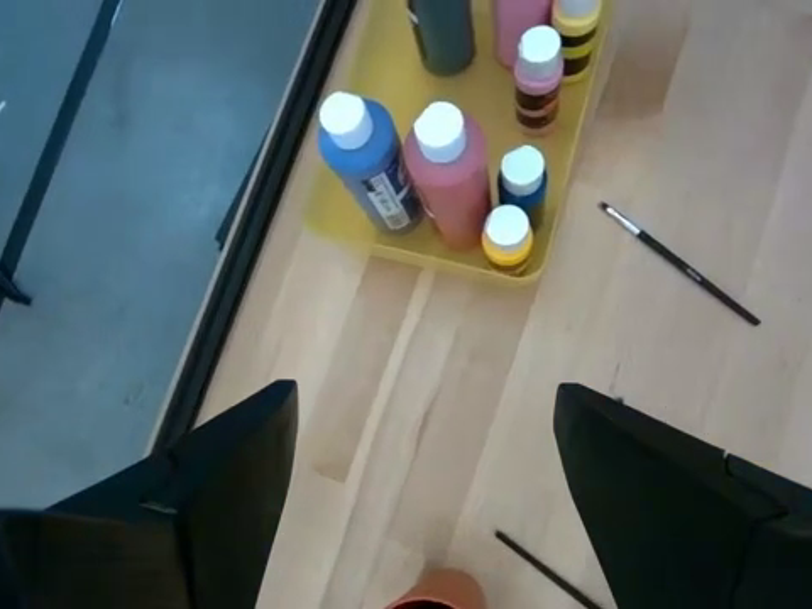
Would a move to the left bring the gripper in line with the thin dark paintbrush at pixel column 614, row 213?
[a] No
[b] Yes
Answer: [a]
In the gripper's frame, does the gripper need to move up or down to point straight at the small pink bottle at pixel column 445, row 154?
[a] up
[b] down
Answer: [a]
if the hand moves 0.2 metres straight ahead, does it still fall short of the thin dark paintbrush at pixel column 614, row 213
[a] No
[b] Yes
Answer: [b]
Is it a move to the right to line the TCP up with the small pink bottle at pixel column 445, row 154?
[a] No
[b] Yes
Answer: [b]
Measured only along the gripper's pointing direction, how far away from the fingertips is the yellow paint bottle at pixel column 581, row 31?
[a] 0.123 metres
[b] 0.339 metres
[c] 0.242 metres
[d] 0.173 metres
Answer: [b]
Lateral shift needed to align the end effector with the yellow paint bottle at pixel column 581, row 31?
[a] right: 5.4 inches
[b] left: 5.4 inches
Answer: [a]
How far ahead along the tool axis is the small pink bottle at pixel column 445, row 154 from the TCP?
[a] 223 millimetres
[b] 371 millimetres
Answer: [a]
